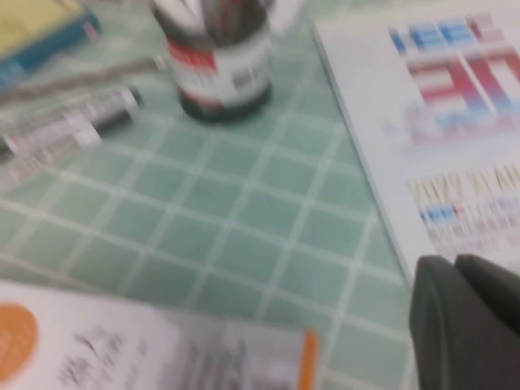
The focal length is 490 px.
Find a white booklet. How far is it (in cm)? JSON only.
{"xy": [455, 123], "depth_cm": 38.0}
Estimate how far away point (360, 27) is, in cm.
45.4
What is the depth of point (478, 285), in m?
0.10
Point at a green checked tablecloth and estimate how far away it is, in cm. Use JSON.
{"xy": [244, 220], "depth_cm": 35.9}
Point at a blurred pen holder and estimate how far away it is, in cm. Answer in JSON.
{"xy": [223, 70], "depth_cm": 36.8}
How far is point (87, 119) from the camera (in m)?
0.41
